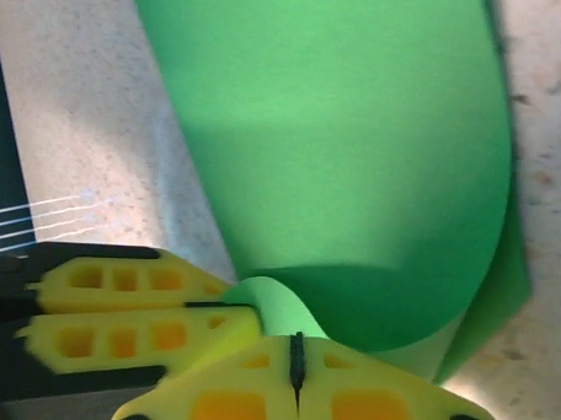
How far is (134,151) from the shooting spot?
226 millimetres

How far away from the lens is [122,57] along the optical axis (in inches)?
8.32

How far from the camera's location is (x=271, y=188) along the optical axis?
0.131m

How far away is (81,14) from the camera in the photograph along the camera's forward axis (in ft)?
0.820

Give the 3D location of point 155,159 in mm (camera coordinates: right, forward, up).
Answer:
(-53, 204, 22)

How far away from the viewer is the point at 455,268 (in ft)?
0.282

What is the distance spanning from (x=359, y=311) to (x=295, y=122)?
0.047 meters

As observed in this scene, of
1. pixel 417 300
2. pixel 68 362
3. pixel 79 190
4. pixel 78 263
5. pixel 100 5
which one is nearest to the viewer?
pixel 417 300

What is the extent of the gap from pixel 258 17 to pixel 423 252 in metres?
0.069

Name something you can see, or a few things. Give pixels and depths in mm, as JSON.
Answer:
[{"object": "curled paper", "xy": [327, 106], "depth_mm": 105}]

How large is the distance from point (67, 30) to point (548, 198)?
0.947 feet

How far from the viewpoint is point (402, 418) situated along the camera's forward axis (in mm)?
68

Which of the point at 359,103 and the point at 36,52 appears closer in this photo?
the point at 359,103

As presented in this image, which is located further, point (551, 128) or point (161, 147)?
point (161, 147)

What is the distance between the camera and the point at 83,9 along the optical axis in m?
0.246

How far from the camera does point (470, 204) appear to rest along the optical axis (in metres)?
0.080

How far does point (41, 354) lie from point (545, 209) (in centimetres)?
11.4

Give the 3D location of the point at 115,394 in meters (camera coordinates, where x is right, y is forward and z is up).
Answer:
(-0.039, 0.116, -0.043)
